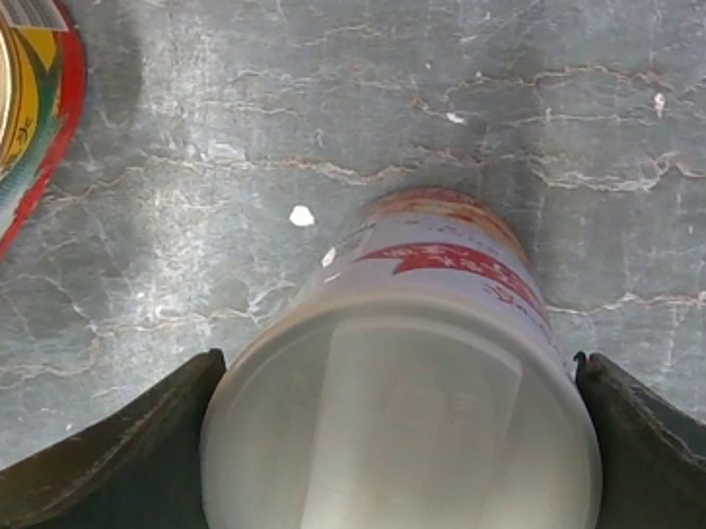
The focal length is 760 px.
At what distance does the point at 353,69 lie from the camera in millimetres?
224

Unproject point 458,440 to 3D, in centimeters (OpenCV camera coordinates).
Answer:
(1.6, 2.7, 11.4)

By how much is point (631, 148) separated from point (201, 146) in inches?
5.07

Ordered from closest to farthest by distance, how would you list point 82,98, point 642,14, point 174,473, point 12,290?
point 174,473
point 642,14
point 82,98
point 12,290

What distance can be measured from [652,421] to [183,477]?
0.235 ft

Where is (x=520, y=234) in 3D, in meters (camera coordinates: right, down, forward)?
(0.052, -0.009, 0.231)

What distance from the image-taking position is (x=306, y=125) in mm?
230

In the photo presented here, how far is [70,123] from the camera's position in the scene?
227 mm

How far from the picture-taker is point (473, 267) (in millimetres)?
138

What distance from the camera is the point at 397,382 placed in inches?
4.44

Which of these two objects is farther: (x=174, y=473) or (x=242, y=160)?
(x=242, y=160)

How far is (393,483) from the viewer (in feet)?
0.382

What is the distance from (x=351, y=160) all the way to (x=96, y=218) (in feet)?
0.269

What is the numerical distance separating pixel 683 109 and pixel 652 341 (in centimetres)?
7.2

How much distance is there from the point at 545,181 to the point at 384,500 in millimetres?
136

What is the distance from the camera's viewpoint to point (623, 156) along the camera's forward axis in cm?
22.2

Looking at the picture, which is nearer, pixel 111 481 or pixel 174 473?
pixel 111 481

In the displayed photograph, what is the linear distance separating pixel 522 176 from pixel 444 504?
0.435ft

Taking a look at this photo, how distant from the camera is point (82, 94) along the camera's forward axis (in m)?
0.231

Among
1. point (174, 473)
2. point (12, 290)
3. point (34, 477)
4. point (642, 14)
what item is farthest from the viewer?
point (12, 290)

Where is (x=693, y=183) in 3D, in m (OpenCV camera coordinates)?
(0.102, -0.024, 0.222)

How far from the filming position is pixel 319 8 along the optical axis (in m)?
0.221

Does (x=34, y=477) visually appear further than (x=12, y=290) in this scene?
No
